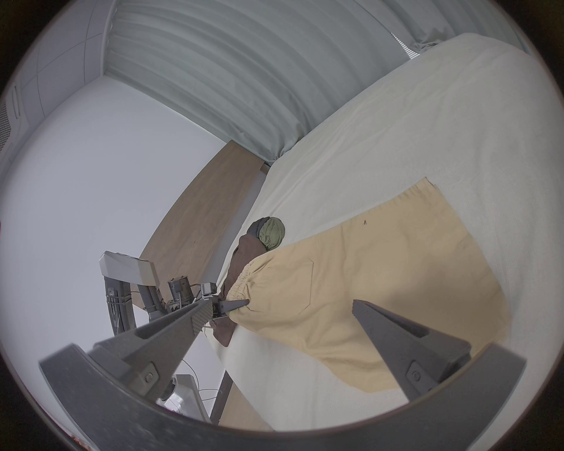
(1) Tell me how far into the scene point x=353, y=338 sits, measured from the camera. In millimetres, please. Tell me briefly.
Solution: The distance from the camera to point x=353, y=338 is 157 mm.
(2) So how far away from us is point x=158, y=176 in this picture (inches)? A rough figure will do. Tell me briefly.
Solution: From where the picture was taken, point x=158, y=176 is about 35 in away.
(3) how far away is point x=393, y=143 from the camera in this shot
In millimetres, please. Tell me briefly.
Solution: The estimated depth of point x=393, y=143 from the camera is 303 mm.
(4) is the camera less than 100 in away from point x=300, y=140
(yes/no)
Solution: Yes
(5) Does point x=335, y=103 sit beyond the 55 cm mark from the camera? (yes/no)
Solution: Yes
